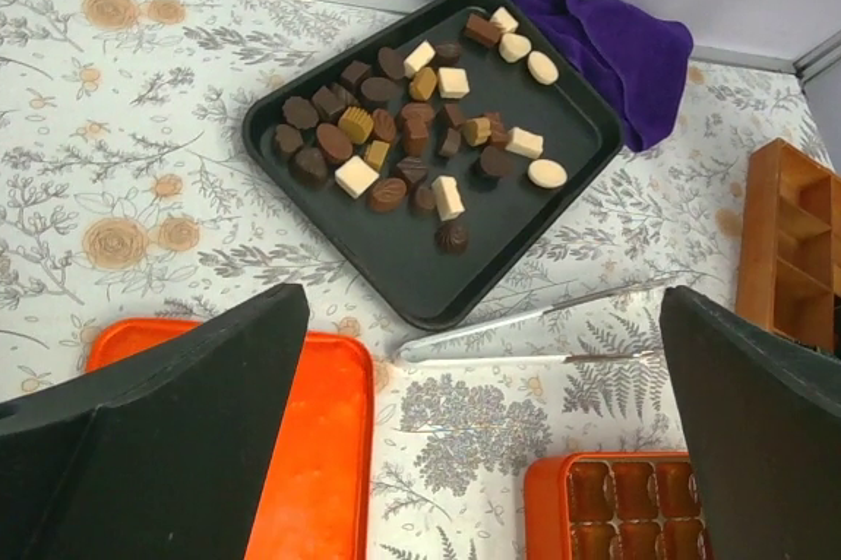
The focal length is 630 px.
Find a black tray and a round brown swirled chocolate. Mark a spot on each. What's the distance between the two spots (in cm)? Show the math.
Black tray: pixel (432, 285), depth ~ 53.4 cm
Round brown swirled chocolate: pixel (452, 231), depth ~ 54.6 cm
Difference across the image ~ 4.8 cm
Depth difference = 54.6 - 53.4 = 1.2 cm
Straight-line distance = sqrt(difference across the image**2 + depth difference**2) = sqrt(4.8**2 + 1.2**2) = 4.9 cm
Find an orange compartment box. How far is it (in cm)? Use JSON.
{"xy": [612, 502], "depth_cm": 48.5}
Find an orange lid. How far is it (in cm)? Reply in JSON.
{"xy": [315, 493], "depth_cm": 43.0}
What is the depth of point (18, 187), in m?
0.428
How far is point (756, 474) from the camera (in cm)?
9.7
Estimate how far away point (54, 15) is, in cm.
48.7
